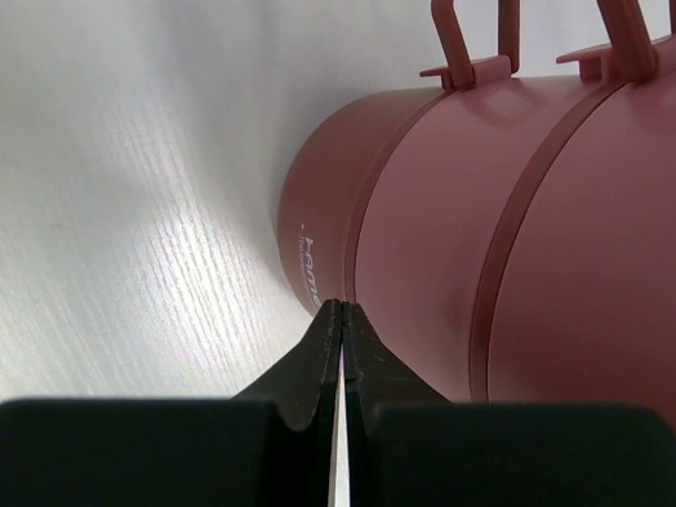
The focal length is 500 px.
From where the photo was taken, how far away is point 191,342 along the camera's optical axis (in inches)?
10.44

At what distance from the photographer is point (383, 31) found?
27.6 centimetres

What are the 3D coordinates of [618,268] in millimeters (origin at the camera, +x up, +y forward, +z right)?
(-3, 104, 59)

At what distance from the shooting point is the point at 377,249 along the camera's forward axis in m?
0.177

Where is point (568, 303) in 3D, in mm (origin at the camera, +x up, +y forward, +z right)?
(-11, 111, 52)

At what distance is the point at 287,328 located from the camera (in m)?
0.291

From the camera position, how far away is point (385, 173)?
0.185m

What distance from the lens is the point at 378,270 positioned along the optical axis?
175 millimetres

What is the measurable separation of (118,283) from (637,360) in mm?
217

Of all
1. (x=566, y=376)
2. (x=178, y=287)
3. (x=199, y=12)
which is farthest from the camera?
(x=178, y=287)

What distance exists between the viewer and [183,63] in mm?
231

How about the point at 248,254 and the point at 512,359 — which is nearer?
the point at 512,359

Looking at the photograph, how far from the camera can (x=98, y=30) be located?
0.696 ft

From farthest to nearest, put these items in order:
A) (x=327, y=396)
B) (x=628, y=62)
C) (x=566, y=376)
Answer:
(x=628, y=62) > (x=566, y=376) > (x=327, y=396)

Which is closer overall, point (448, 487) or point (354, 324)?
point (448, 487)

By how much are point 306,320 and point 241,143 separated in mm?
108

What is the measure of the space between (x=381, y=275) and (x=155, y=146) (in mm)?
129

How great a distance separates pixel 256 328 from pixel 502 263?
0.181m

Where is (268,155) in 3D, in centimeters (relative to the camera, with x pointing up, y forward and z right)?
(5.1, 26.1, -3.6)

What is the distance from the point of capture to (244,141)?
9.97 inches

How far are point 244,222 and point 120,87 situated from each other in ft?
0.278

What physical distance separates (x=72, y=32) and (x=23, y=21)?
17mm

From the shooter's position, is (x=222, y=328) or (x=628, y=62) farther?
(x=222, y=328)
